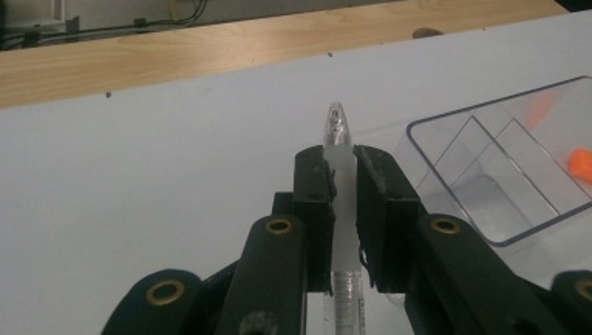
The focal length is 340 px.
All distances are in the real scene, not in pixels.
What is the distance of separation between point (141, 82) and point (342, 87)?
7.38 inches

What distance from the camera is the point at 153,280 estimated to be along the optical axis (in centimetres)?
6.3

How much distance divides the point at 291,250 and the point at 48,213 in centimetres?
21.7

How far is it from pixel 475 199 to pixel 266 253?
0.230m

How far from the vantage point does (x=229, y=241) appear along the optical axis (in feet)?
0.708

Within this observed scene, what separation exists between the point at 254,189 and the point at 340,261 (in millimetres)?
152

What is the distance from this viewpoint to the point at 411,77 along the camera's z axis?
1.064ft

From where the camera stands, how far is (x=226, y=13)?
1493 mm

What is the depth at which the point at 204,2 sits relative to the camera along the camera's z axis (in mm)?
1463

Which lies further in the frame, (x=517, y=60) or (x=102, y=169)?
(x=517, y=60)

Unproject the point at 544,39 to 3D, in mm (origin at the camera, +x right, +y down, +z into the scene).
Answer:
(296, -152, 387)

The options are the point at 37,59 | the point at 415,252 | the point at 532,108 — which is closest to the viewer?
the point at 415,252

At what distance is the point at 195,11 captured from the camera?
1.454 meters

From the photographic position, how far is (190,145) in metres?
0.256

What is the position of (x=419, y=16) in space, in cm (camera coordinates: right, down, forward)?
(15.9, -19.4, 42.5)

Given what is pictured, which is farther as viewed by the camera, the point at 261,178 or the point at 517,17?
the point at 517,17

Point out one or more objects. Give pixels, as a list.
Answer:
- clear pen (336, 130)
- clear organiser (512, 170)

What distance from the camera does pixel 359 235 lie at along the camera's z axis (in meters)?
0.095
